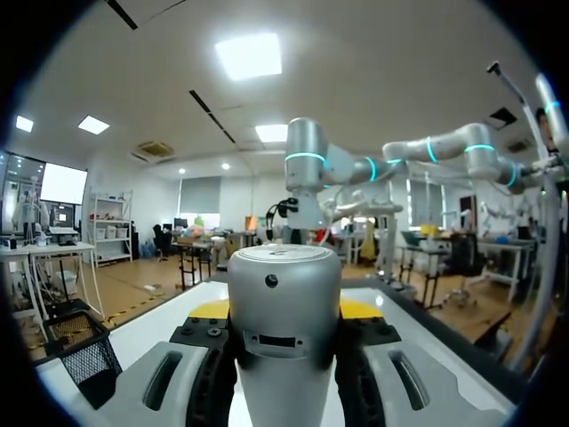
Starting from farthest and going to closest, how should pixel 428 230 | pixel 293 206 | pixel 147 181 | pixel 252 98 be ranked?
pixel 147 181
pixel 428 230
pixel 252 98
pixel 293 206

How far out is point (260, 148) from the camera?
3.817 m

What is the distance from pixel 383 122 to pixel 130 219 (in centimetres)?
579.7

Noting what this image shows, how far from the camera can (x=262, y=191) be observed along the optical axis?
17.172 ft

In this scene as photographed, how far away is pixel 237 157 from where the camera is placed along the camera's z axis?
13.191ft

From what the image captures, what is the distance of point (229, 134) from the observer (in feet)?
10.306

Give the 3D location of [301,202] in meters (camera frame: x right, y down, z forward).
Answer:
(0.030, -0.040, 0.434)

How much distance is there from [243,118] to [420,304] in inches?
142.11

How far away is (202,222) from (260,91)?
1850 millimetres

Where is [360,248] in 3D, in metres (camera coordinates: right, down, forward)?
(1.766, 0.707, 4.376)

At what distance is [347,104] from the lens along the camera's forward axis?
219.5 centimetres

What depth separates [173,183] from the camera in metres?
5.319

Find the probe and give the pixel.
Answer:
[284, 285]

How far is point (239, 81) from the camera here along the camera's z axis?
1746 millimetres

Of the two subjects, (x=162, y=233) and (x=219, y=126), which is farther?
(x=162, y=233)

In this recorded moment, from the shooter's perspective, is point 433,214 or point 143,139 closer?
point 143,139

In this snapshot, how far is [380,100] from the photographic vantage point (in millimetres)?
1969

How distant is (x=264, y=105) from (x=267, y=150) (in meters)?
1.554
